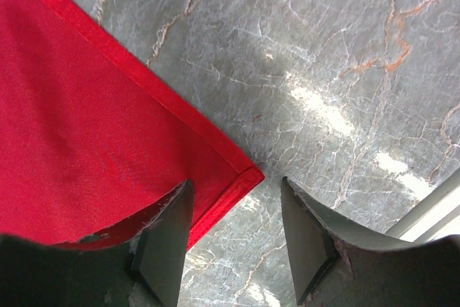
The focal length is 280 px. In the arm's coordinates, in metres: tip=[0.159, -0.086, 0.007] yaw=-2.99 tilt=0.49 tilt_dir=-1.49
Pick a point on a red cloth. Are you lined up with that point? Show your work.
Red cloth: at (89, 139)
Spot straight below the gripper: (236, 184)
Offset right in the image ≈ -0.074 m
Offset up in the image ≈ 0.026 m
Image right, in the arm's axes = (cos(yaw), sin(yaw)) = (cos(-2.99), sin(-2.99)) = (-0.989, -0.151)
Image up, in the arm's axes = (-sin(yaw), cos(yaw)) = (0.151, -0.989)
Move = offset right · image right + offset up · image up = -0.074 · (-0.989, -0.151) + 0.026 · (0.151, -0.989) = (0.077, -0.015) m
Target = tip + move = (0.159, -0.086) + (0.077, -0.015) = (0.236, -0.101) m
Distance to move = √(0.077² + (-0.015)²) = 0.078 m
Lined up (within 0.02 m)? 0.078 ≥ 0.02, so no
